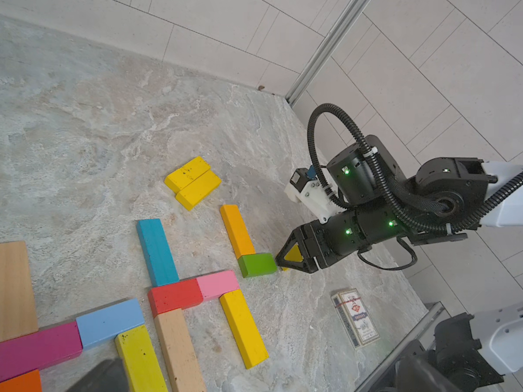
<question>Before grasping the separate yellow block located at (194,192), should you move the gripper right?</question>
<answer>No</answer>
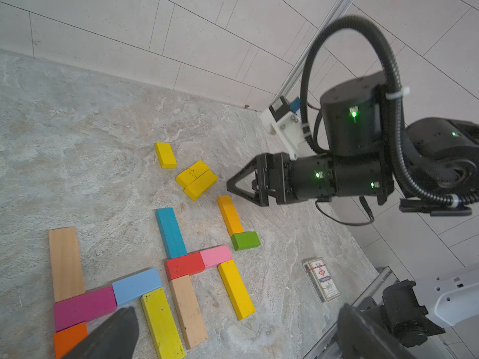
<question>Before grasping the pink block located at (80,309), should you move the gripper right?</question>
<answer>No</answer>
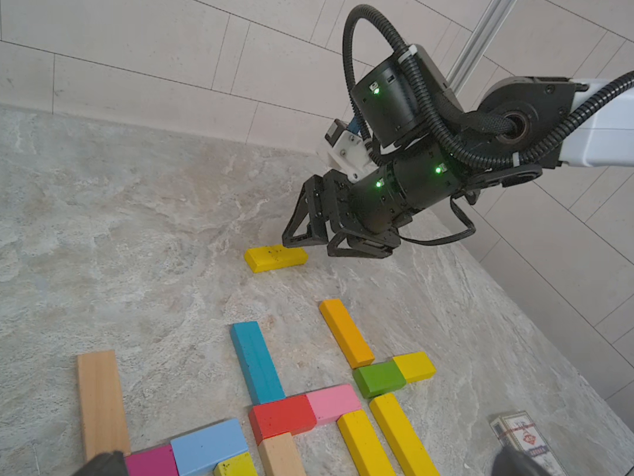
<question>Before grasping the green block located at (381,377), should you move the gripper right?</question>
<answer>Yes</answer>
